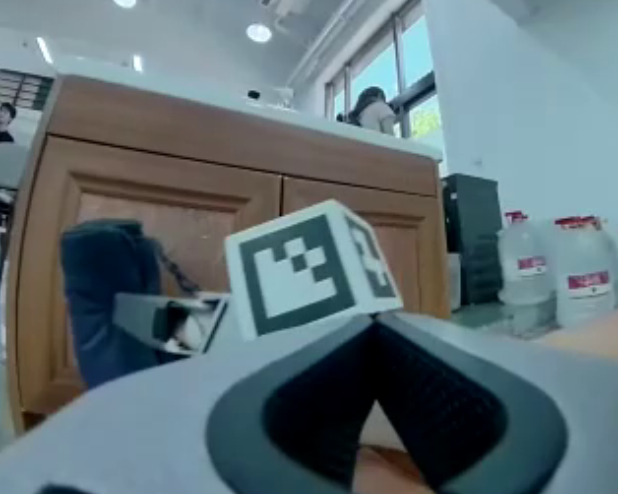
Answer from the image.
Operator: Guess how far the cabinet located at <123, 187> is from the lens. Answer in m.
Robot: about 0.295 m
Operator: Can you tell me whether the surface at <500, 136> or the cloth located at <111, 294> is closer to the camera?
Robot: the cloth located at <111, 294>
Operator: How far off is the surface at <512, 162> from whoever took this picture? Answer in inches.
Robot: about 84.6 in
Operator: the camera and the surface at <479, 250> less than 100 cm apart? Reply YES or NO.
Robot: NO
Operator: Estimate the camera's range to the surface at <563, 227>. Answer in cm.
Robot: about 107.5 cm
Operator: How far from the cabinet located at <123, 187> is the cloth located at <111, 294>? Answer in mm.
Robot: about 137 mm
